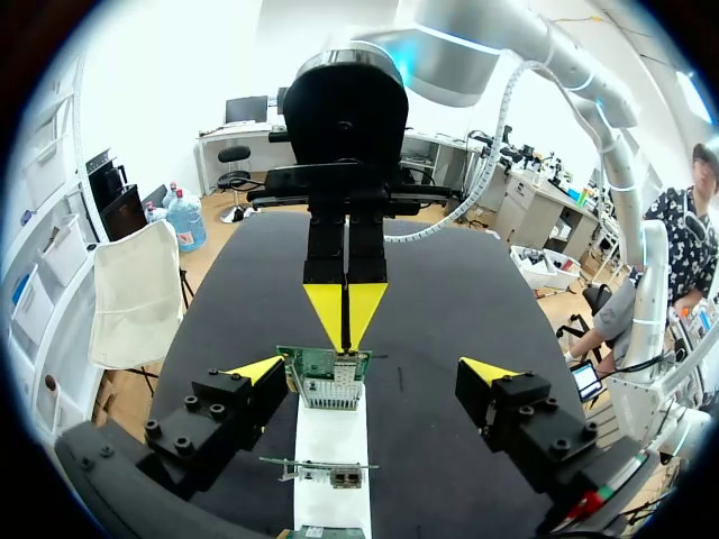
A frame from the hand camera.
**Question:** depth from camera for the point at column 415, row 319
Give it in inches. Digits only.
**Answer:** 14.4

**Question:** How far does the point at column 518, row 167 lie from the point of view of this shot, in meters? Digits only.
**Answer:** 1.620

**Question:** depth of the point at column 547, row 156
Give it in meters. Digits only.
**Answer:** 2.096

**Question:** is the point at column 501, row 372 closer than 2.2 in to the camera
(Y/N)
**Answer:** N

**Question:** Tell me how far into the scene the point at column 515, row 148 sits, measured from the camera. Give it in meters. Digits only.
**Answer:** 1.529

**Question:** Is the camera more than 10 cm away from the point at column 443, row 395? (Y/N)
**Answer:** Y

